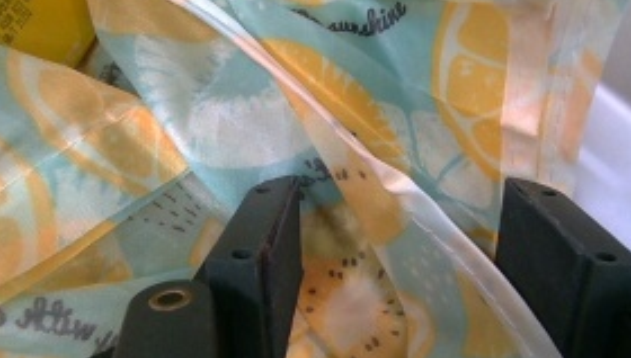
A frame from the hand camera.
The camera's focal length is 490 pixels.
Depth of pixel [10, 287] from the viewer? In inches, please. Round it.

4 inches

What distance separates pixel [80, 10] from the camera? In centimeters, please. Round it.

11 centimeters

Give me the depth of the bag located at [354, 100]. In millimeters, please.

100 millimeters

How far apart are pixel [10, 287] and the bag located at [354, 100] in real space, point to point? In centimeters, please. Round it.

7 centimeters

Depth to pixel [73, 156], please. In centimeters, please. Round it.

10 centimeters

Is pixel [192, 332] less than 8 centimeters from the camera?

yep

